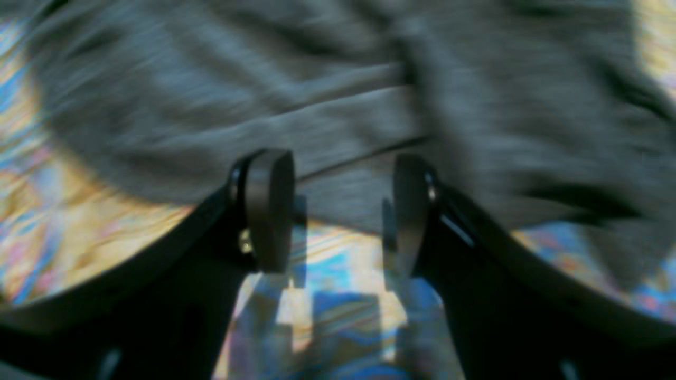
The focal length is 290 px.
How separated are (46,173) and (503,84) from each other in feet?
0.863

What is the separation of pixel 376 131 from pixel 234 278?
0.105 meters

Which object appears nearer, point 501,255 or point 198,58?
point 501,255

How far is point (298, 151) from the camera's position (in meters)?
0.156

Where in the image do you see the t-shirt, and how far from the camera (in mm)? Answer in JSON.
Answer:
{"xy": [264, 79], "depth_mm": 163}

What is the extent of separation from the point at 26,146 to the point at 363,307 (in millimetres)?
214

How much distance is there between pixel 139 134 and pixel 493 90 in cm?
20.0

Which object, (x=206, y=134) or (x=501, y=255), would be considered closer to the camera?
(x=501, y=255)

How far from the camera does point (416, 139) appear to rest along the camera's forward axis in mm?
156

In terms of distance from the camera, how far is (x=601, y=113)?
0.160 meters

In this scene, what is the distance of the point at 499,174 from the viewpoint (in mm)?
151

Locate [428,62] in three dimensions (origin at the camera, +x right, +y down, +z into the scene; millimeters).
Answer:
(50, -71, 159)

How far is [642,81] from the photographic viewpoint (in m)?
0.166

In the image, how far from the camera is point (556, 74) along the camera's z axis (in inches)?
6.45

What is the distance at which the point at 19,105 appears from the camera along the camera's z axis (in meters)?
0.172

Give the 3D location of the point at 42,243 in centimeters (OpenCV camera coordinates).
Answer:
(-16.0, 2.9, 15.5)

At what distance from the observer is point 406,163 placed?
0.105 metres
